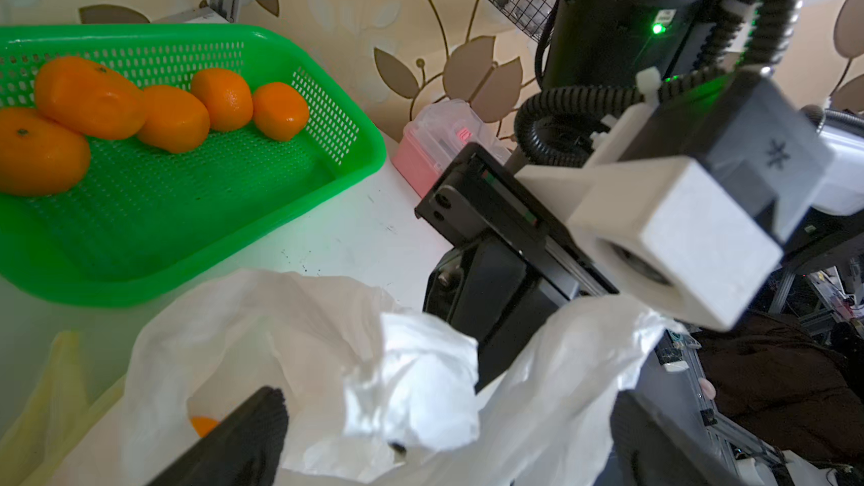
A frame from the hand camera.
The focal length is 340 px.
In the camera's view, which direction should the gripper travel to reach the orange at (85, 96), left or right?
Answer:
left
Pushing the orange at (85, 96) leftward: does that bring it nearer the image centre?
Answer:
no
